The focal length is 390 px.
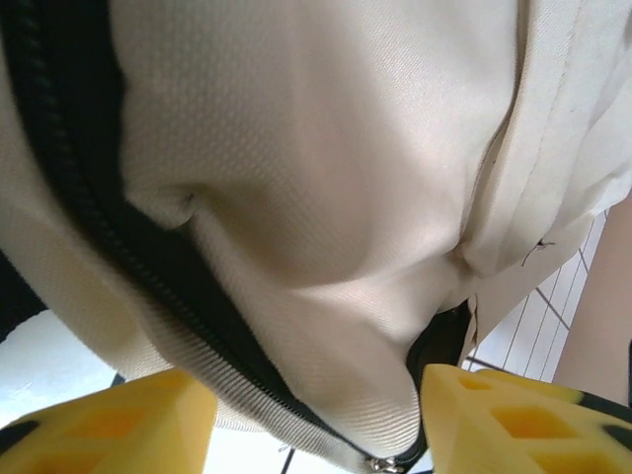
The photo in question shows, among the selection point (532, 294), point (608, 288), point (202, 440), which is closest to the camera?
point (202, 440)

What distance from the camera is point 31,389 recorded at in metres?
0.10

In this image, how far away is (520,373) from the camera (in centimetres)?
47.3

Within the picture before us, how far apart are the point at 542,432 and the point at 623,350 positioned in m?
0.74

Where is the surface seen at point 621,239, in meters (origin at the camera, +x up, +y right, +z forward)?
(0.000, 0.537, 0.676)

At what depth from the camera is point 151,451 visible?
0.198ft

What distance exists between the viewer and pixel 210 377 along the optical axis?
0.09 metres

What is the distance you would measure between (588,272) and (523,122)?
0.60 meters

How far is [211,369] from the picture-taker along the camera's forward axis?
90mm

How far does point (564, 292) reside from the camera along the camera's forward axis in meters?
0.55

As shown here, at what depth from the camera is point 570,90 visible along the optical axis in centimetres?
17.3

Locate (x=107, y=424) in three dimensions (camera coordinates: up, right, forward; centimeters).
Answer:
(-3.3, -3.7, 7.0)

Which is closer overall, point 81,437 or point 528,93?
point 81,437

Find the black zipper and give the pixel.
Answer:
(148, 266)

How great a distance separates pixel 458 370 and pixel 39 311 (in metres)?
0.10

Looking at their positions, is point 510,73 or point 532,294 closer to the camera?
point 510,73

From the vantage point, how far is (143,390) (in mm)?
76

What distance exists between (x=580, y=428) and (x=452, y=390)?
0.02 metres
